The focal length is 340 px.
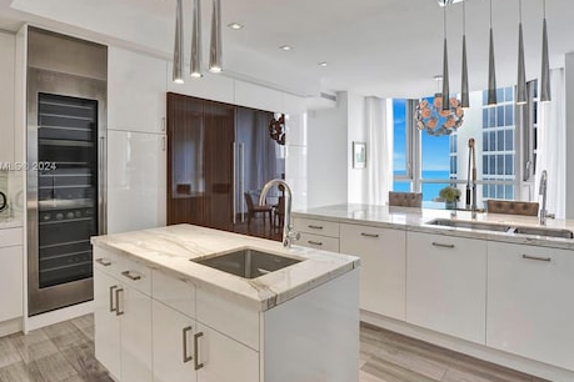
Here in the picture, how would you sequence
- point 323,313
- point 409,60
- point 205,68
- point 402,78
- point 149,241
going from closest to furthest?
point 323,313 < point 149,241 < point 205,68 < point 409,60 < point 402,78

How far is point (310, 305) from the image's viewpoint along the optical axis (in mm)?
1432

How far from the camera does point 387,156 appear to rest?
7.27 meters

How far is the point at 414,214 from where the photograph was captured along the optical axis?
3251 mm

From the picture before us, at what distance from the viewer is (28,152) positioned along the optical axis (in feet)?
9.25

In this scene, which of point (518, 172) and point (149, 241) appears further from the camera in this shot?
point (518, 172)

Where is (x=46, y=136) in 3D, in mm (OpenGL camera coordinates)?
(-2027, 470, -2935)

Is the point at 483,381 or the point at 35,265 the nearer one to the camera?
the point at 483,381

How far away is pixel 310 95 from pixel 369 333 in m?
3.76

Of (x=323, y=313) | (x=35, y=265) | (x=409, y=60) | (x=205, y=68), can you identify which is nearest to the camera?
(x=323, y=313)

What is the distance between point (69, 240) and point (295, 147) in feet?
10.4

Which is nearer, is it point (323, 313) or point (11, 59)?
point (323, 313)

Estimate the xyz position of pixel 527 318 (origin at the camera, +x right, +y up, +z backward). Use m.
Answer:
(1.53, -0.81, -2.20)

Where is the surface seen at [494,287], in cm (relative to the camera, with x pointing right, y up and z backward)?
(139, -64, -230)

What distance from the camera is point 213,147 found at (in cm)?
399

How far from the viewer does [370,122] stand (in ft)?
23.6

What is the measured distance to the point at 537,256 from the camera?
2136 millimetres

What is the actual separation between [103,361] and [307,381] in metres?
1.47

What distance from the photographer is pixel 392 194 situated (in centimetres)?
407

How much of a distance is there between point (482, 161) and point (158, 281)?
6.92m

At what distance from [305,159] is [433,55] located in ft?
7.69

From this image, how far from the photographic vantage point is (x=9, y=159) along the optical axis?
3046mm

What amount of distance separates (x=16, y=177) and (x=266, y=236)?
112 inches
